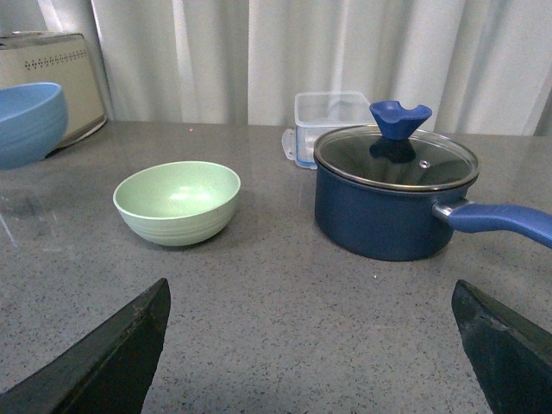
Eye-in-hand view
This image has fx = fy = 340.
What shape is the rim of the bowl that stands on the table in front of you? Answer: Round
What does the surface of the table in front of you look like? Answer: It is grey with fine speckles all over it.
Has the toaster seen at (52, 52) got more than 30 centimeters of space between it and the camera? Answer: Yep
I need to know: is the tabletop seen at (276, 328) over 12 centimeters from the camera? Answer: Yep
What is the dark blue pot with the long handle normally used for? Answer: Cooking food on a stove
